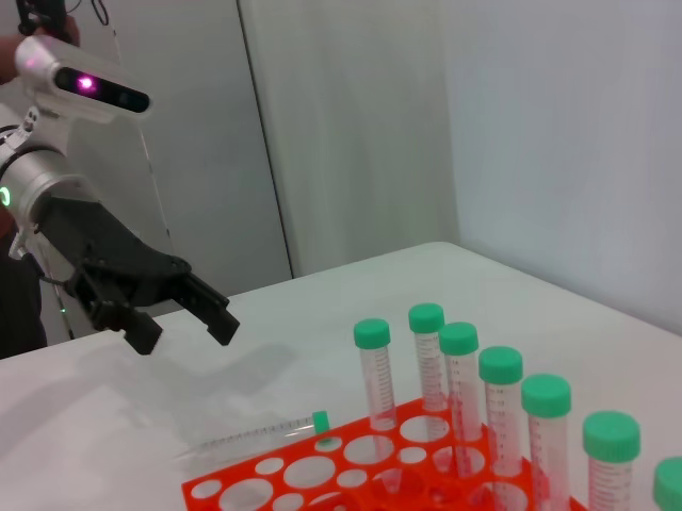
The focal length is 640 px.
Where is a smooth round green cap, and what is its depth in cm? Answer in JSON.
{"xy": [610, 431], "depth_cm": 26.3}
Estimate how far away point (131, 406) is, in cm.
58.5
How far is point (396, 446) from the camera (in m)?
0.381
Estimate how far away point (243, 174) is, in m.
2.205
